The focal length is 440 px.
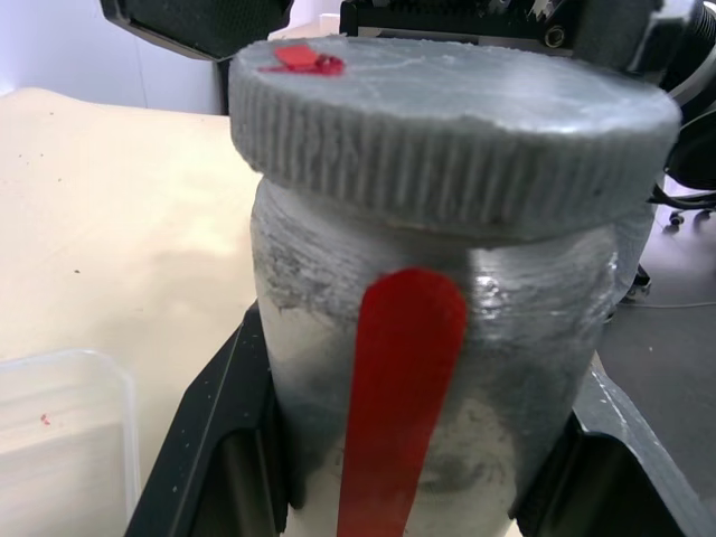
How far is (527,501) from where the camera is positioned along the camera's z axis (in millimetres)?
66

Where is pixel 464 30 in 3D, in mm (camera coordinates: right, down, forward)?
(26, -58, 107)

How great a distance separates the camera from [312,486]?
2.52 inches

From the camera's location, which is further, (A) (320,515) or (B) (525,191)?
(A) (320,515)

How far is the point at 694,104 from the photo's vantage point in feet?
0.75

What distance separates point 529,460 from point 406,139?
0.152 ft

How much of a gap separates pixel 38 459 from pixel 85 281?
0.12 meters

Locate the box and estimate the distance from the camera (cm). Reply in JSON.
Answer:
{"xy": [63, 441], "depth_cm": 19.7}

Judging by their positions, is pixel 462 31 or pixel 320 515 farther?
pixel 462 31

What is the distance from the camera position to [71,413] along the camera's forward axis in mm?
206

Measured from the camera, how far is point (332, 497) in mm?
62

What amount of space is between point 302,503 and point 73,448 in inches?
7.05

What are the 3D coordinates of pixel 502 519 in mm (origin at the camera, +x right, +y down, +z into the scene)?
(22, 38, 66)

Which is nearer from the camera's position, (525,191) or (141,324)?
(525,191)

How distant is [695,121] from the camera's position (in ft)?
0.79

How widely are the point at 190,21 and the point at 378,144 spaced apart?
5.4 centimetres

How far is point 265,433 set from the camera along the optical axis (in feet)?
0.19

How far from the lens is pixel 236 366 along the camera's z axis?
0.07 metres
